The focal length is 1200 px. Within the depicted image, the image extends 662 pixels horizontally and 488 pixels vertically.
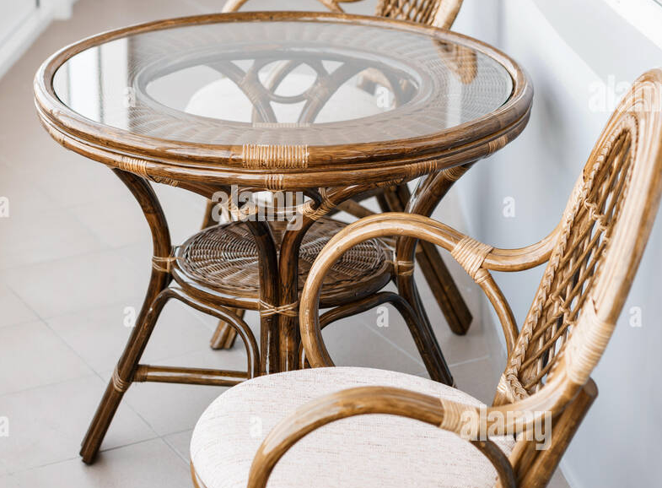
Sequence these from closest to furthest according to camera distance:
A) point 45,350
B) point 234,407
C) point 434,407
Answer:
point 434,407
point 234,407
point 45,350

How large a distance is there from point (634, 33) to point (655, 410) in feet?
2.45

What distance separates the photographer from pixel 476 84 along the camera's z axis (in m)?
2.29

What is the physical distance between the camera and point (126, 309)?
3.04 metres

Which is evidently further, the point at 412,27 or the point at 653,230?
the point at 412,27

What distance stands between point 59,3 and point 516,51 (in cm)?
312

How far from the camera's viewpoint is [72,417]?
102 inches

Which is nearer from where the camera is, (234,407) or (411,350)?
(234,407)

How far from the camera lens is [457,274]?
334cm

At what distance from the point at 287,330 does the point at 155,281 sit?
33 cm

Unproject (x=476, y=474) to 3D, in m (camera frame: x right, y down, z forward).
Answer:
(0.19, 0.31, 1.62)

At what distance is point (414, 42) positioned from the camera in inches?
100

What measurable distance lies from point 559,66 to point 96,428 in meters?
1.19

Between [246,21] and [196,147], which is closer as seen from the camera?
[196,147]

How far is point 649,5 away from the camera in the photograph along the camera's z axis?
2312 mm

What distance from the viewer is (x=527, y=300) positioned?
9.03 ft

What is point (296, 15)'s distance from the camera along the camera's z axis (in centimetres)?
273

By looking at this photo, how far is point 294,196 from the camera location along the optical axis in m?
2.27

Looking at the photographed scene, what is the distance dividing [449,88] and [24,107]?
2.58 metres

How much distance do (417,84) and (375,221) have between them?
0.54 meters

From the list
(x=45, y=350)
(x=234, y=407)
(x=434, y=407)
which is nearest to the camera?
(x=434, y=407)

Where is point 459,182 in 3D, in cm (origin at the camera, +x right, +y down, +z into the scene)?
(39, -19, 374)

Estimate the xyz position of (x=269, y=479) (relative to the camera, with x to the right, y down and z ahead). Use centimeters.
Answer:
(-8, 31, 159)
